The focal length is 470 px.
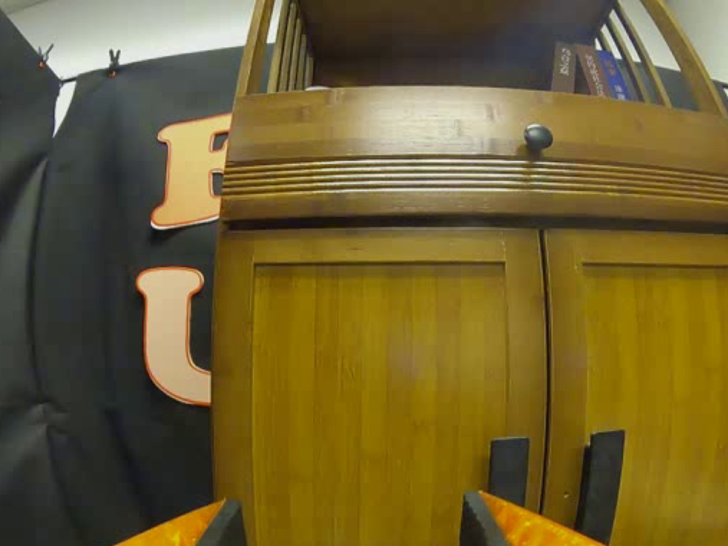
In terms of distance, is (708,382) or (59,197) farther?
(59,197)

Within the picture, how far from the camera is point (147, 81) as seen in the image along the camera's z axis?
4.044 feet

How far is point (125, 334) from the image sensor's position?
96.2 cm

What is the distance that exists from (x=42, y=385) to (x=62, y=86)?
1124 millimetres

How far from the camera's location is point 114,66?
1229 millimetres

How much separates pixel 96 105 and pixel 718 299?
1573mm

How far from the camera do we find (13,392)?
2.664 feet

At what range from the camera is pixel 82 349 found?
3.100 ft

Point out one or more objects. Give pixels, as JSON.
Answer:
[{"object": "shoe cabinet", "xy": [497, 345]}]

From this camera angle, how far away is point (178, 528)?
0.102 meters

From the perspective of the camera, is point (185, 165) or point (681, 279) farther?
point (185, 165)

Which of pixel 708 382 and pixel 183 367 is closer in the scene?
pixel 708 382

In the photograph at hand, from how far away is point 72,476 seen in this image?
2.674 ft

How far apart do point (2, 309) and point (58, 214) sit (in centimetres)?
32.6

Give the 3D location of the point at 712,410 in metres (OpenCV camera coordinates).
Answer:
(0.315, 0.132, 0.307)

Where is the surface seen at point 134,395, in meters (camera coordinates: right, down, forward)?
(-0.527, 0.316, 0.926)

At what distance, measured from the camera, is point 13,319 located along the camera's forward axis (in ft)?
2.851

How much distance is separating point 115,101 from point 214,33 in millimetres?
459
